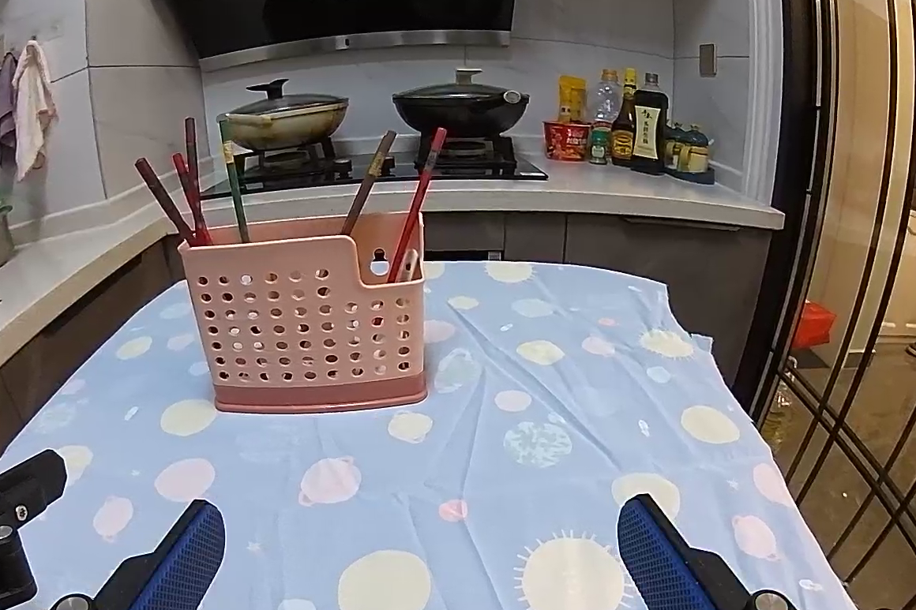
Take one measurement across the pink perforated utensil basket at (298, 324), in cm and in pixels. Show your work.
Physical span: about 15.8 cm
Opposite edges: (300, 220), (311, 411)
Span in pixels = sqrt((311 - 300)^2 + (411 - 220)^2) = 191 px
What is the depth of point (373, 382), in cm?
39.6
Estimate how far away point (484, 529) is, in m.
0.291
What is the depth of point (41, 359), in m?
0.538
